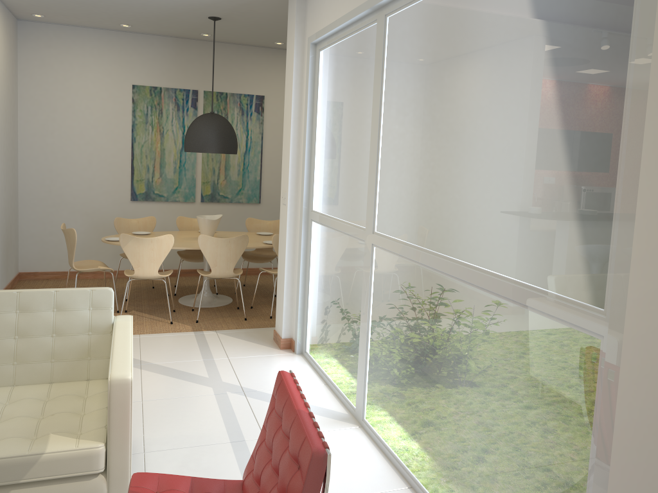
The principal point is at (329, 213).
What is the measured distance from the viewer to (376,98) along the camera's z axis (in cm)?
353

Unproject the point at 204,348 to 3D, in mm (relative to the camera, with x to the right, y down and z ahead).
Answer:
(-1097, 1189, 4994)

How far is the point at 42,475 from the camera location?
7.80ft

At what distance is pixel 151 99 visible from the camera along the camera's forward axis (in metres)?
7.41

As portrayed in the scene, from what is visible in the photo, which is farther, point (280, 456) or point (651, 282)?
point (280, 456)

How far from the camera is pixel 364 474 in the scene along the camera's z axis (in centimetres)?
313

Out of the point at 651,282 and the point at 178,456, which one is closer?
the point at 651,282

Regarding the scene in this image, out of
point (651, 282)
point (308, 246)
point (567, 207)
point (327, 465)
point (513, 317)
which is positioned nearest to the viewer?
point (651, 282)

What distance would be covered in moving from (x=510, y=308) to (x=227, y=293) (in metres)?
5.17

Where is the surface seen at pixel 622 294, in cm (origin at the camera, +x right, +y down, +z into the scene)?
(87, 24, 168)

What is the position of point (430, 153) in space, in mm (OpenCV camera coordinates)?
(518, -303, 2910)

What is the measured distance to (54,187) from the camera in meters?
7.17

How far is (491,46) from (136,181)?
5987 millimetres

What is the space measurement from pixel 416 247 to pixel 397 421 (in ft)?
3.34

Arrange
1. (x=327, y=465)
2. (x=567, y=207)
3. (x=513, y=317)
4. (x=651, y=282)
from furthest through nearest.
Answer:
(x=513, y=317)
(x=567, y=207)
(x=327, y=465)
(x=651, y=282)

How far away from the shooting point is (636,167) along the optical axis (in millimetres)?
1640

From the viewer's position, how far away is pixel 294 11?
4.82 meters

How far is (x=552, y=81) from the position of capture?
207 cm

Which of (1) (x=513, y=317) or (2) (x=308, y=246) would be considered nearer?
(1) (x=513, y=317)

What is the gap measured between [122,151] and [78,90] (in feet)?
2.97

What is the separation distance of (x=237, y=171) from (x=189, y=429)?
4765mm

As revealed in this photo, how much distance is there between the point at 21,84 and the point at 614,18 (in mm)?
6986

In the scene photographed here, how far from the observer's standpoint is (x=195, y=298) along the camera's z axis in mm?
6130
